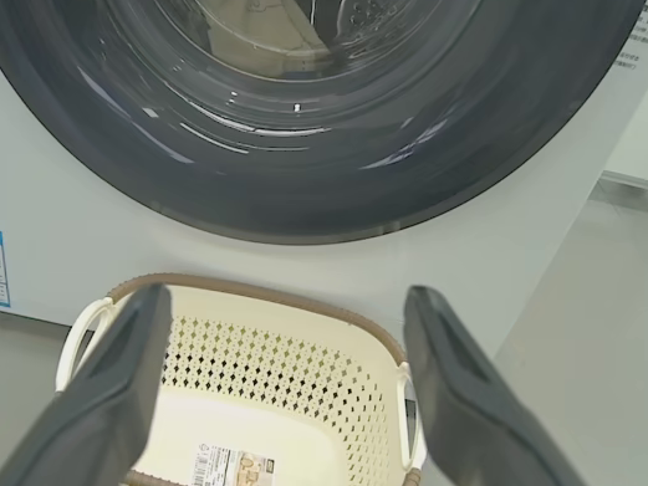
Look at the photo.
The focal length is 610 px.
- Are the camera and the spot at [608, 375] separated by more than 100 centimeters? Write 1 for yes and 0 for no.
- 0
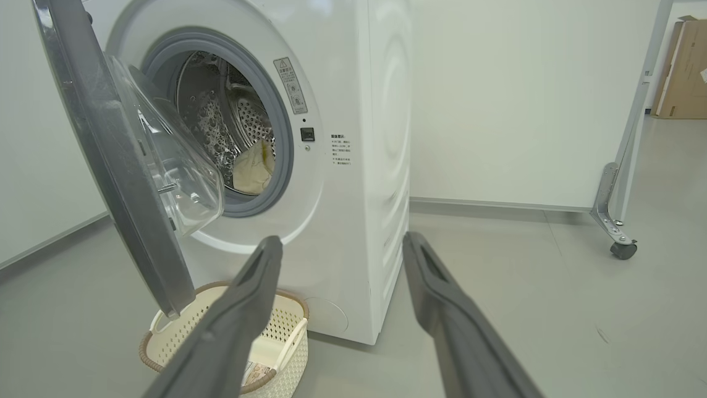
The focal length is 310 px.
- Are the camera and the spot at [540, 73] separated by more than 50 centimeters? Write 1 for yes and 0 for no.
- 1
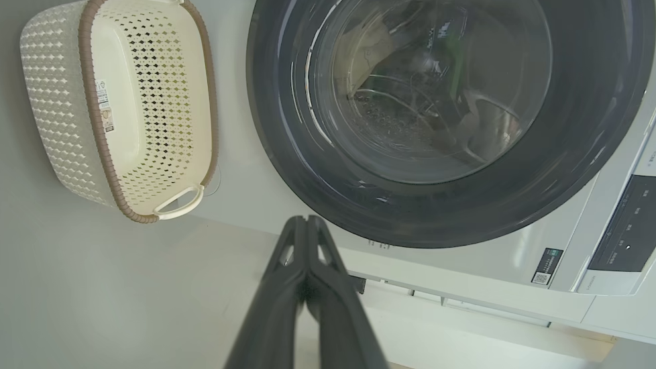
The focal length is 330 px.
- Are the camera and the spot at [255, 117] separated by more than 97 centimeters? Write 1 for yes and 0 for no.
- 0
